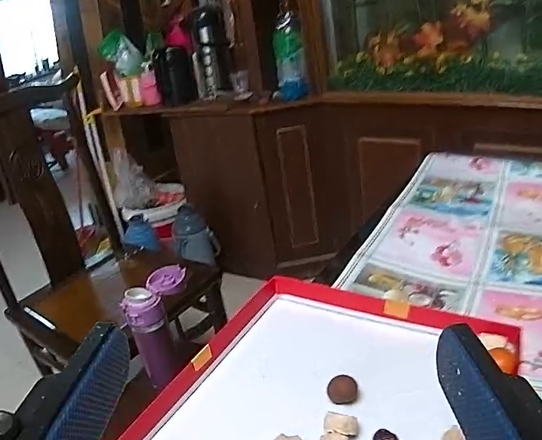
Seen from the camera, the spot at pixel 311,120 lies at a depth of 5.5 feet.
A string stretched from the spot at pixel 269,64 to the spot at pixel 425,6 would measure 2.0 feet.
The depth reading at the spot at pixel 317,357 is 1.4 feet.
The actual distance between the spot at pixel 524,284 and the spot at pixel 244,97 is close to 4.7 feet.
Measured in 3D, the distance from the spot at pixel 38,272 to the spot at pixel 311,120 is 5.5 feet.
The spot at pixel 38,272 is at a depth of 7.6 feet.
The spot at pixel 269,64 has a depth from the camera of 5.6 feet.
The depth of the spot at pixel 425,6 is 4.5 feet.
